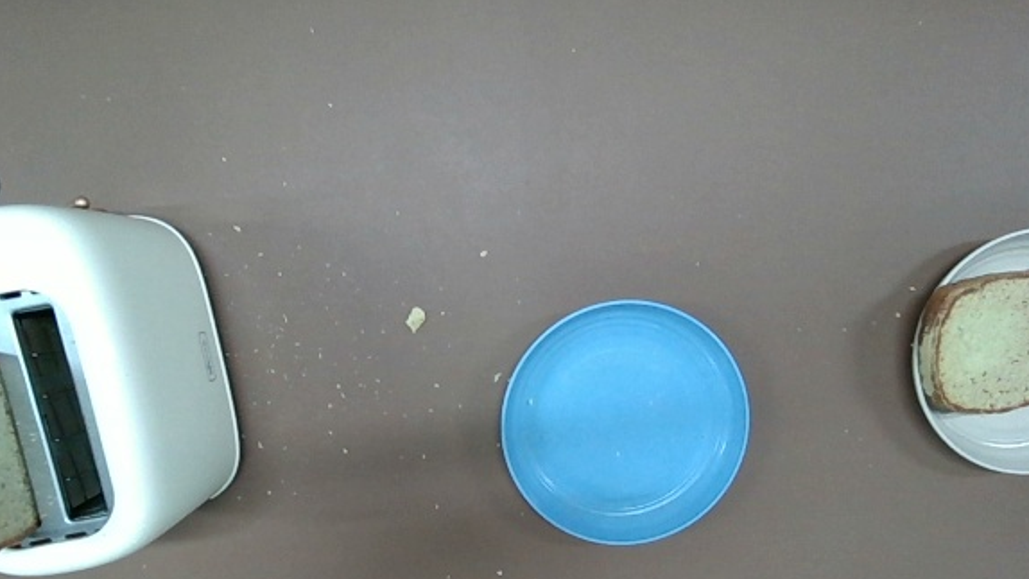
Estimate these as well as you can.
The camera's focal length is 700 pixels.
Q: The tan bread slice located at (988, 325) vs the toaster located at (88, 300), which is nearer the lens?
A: toaster
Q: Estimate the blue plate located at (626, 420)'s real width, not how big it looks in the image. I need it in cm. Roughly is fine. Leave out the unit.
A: 20
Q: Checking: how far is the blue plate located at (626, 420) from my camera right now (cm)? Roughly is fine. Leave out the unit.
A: 57
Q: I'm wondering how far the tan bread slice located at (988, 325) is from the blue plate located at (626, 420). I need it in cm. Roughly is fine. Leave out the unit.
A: 29
